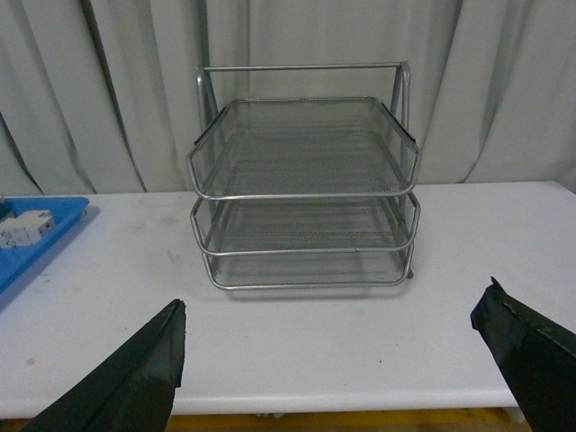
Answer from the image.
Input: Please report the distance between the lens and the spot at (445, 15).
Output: 59.4 centimeters.
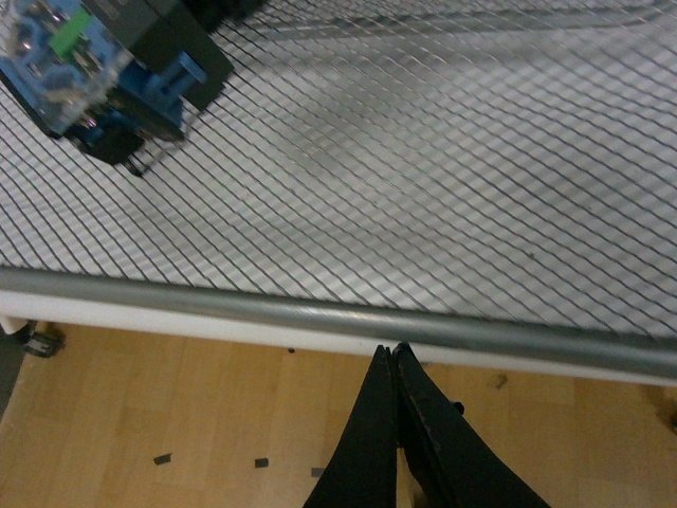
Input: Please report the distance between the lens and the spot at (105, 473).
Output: 93.0 centimeters.
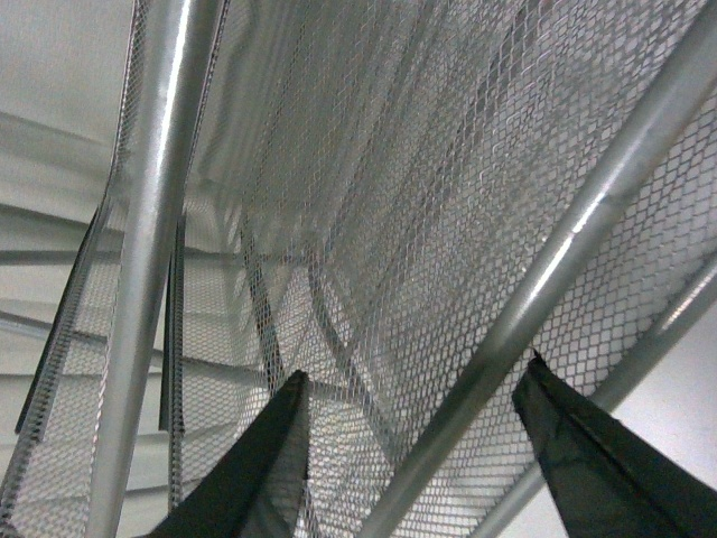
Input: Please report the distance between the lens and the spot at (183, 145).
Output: 9.1 centimeters.
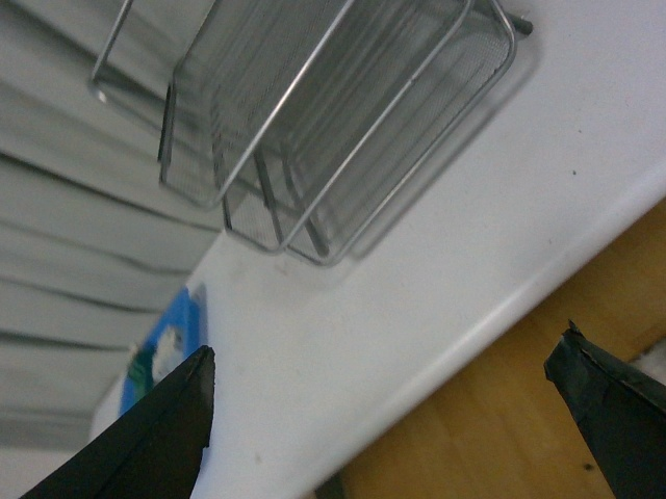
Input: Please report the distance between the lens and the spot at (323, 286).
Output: 44.8 centimeters.
